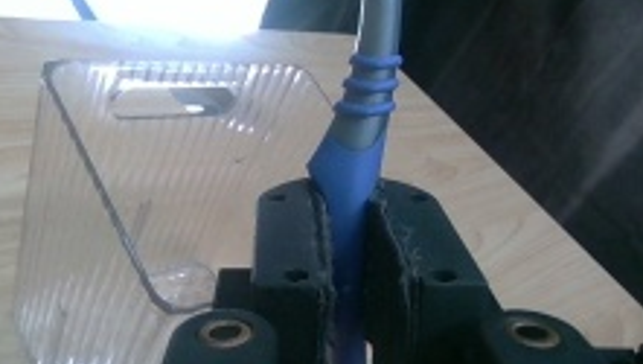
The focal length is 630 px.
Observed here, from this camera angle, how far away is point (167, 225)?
27.5 centimetres

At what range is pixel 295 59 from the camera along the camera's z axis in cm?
54.5

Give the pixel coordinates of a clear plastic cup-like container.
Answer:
(146,199)

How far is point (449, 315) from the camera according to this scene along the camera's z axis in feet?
0.256

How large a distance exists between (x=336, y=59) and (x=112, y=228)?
44.1cm

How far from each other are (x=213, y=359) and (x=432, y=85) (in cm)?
156.4

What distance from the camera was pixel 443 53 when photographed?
5.076 feet

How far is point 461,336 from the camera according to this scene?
7.8cm

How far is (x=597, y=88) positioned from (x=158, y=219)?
1.244 meters

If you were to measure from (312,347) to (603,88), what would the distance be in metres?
1.375

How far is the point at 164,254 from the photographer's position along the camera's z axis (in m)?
0.288

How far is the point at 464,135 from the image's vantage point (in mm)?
581

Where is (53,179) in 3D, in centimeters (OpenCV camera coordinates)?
(-8.2, -0.1, 18.8)

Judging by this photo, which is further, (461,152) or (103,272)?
(461,152)

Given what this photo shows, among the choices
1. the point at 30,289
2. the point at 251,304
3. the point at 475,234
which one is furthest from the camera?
the point at 475,234

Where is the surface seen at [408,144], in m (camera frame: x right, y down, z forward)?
(0.069, -0.030, 0.518)

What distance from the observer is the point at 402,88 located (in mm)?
597

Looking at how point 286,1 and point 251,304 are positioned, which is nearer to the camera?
point 251,304
